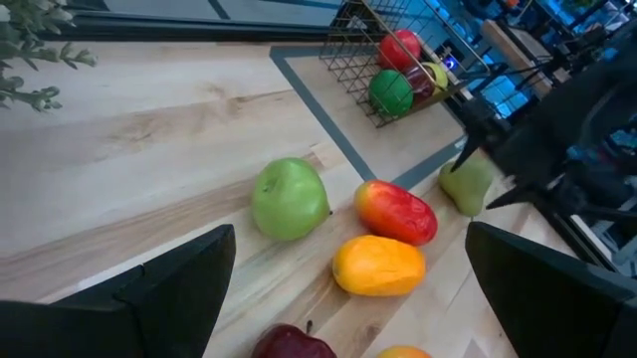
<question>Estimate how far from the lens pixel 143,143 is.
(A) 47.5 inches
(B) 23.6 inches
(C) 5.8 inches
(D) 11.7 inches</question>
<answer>D</answer>
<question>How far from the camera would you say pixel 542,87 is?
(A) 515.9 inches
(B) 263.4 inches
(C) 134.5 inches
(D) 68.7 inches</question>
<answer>D</answer>
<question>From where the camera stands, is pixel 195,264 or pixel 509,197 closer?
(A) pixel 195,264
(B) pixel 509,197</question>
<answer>A</answer>
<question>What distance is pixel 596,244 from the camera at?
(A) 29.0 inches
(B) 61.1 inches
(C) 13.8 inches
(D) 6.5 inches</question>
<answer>A</answer>
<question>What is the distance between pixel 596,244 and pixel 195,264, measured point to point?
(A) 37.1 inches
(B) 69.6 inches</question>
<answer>A</answer>
